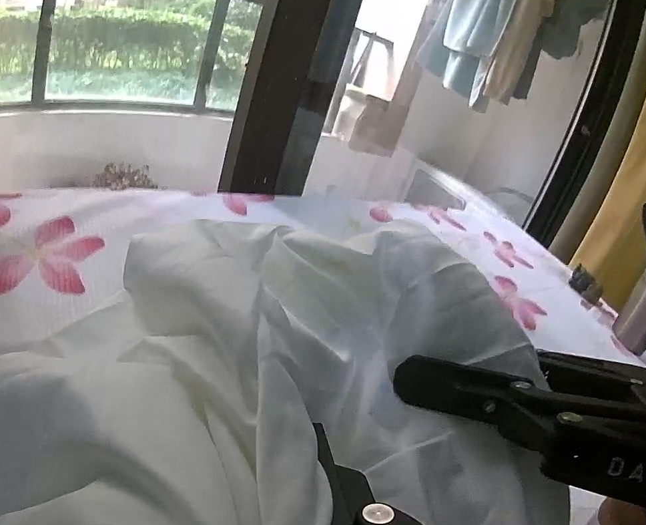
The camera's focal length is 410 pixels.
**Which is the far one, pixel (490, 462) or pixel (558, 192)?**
pixel (558, 192)

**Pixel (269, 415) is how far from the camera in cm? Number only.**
9.6

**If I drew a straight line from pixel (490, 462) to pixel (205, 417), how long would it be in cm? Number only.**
10.2

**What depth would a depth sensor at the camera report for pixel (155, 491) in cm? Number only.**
6.3

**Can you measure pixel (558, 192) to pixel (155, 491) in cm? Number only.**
105.6

